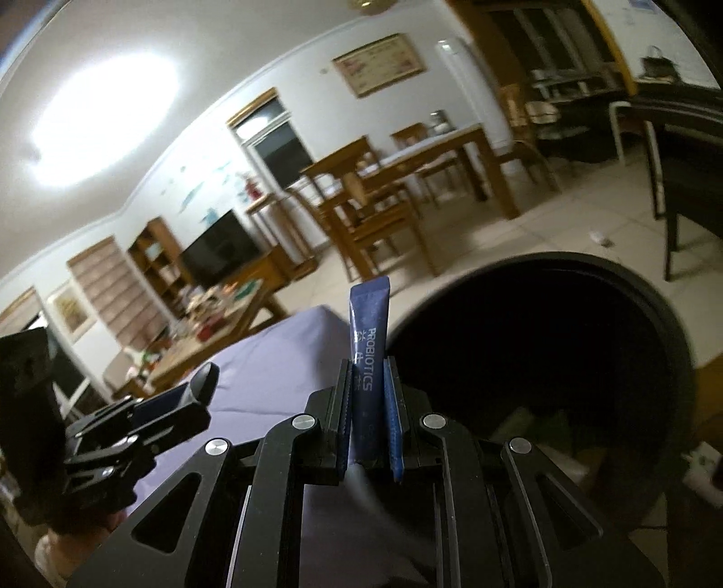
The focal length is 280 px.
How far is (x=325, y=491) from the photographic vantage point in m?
0.190

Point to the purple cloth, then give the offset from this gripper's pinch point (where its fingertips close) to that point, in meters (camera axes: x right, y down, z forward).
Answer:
(270, 362), offset (-0.146, 0.055, 0.285)

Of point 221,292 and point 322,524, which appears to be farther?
point 221,292

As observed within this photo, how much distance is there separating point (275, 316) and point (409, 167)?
1650 millimetres

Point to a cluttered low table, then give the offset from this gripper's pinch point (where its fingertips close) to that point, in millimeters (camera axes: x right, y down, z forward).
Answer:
(212, 326), offset (-1088, 129, 1669)

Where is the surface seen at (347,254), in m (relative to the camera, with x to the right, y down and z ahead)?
(-0.124, -0.367, 2.108)

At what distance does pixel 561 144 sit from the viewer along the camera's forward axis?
6.136ft

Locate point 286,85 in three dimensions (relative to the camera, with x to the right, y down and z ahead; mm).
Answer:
(-962, -2726, 2620)

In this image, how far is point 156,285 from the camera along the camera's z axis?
11.331 feet

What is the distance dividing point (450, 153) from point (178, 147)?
361.2cm

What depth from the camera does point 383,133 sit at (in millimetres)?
2998

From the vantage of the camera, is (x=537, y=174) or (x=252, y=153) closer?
(x=537, y=174)

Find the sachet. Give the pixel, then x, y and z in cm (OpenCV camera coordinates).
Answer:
[368, 334], at (0.3, 1.6, 13.9)

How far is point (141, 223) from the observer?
3260 mm

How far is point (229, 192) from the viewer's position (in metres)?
3.232

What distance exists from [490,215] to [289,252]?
2.453 meters

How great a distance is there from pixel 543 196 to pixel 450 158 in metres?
1.211

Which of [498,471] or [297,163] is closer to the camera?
[498,471]

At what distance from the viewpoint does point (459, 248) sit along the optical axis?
6.305ft

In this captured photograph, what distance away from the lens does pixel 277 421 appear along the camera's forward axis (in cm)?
28.9

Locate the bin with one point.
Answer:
[542,353]
